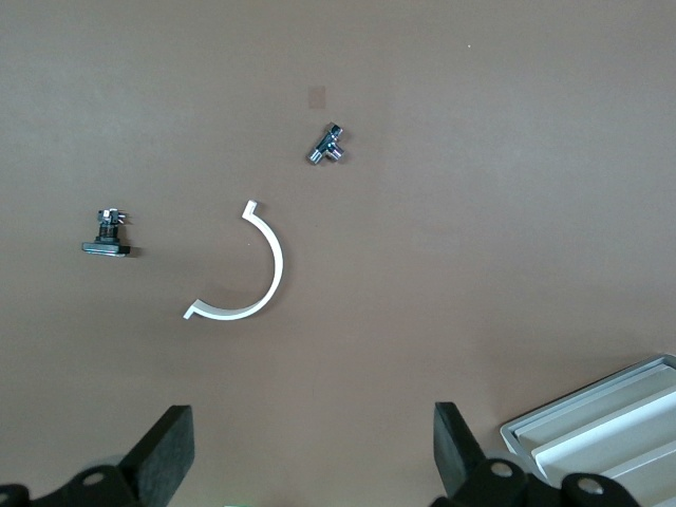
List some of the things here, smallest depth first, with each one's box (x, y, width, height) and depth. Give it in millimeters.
- gray plastic tray: [501, 355, 175, 152], 534 mm
- shiny metal tee fitting: [307, 124, 37, 41], 553 mm
- white curved plastic part: [184, 200, 99, 120], 588 mm

